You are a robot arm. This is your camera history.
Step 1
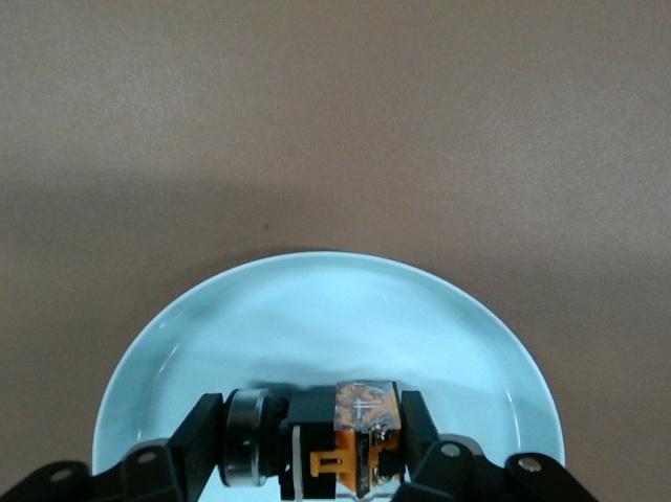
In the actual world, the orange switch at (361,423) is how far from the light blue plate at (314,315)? 0.049 meters
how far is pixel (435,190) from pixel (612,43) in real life 0.087 meters
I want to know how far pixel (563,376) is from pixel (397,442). 0.087 meters
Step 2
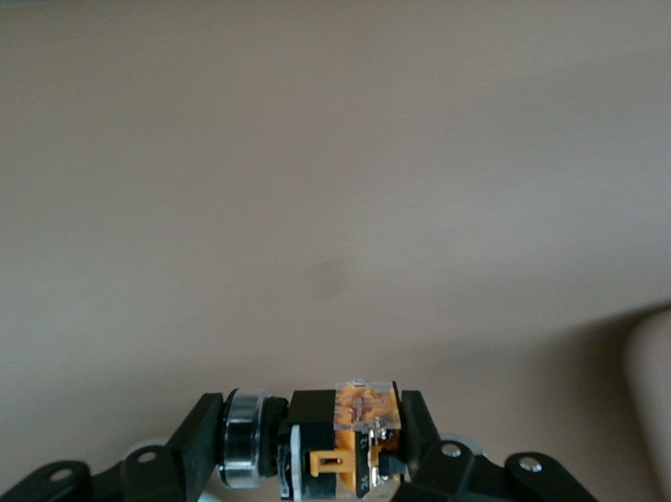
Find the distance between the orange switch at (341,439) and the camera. 0.140 meters
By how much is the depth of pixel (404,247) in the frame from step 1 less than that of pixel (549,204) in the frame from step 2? 0.194 meters
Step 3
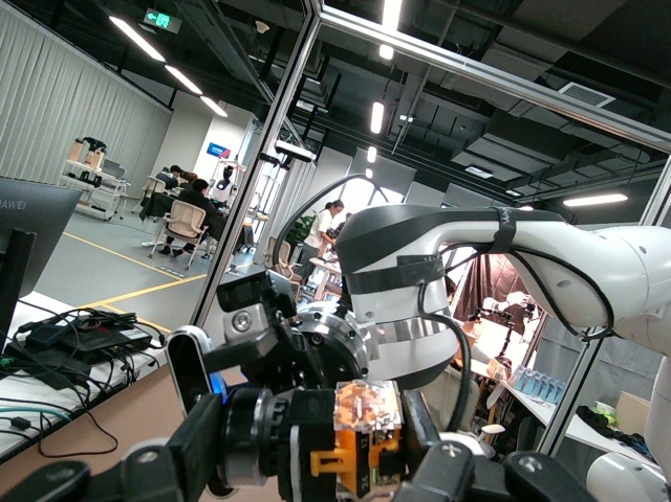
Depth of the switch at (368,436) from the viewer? 0.143 meters
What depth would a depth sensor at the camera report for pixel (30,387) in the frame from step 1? 0.183 meters
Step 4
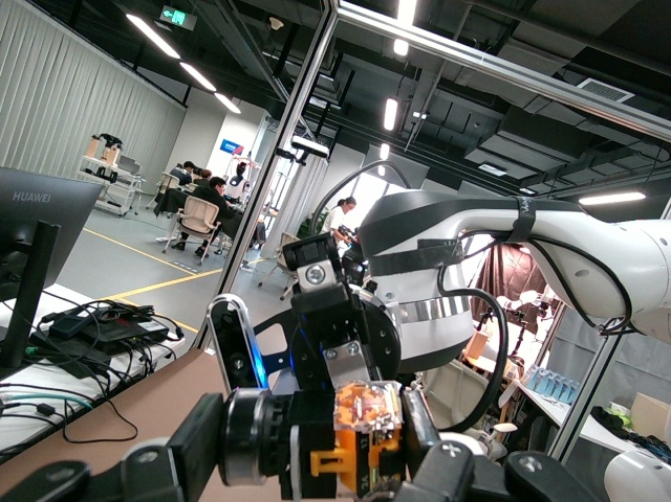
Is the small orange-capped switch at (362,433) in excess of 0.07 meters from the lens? yes
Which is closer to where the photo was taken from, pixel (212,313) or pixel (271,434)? pixel (271,434)
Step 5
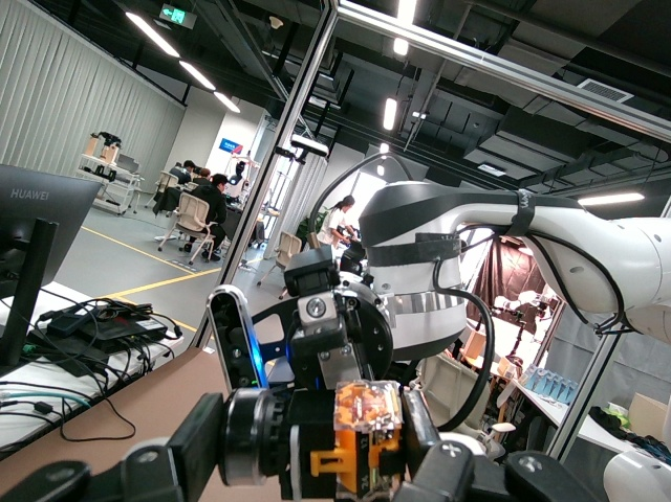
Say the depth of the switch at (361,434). 0.142 meters
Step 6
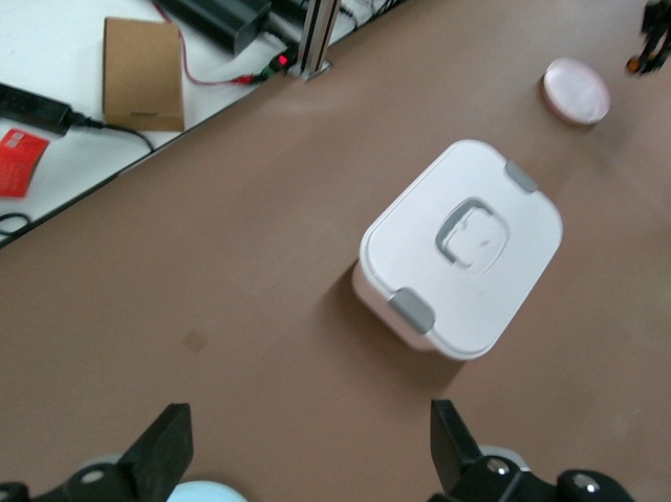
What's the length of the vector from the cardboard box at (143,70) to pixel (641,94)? 1.240 meters
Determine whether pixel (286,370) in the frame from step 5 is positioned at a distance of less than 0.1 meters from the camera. no
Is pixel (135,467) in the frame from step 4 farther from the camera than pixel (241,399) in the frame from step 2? no
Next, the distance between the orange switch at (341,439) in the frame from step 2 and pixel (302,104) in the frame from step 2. 0.291 meters
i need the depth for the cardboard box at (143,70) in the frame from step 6 0.680 meters
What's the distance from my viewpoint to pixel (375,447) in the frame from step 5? 0.141 meters
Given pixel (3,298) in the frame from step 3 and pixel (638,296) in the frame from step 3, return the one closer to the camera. pixel (638,296) in the frame from step 3
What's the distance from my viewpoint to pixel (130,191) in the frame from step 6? 0.660 meters
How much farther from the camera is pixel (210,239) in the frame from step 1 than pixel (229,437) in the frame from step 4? 0.025 meters
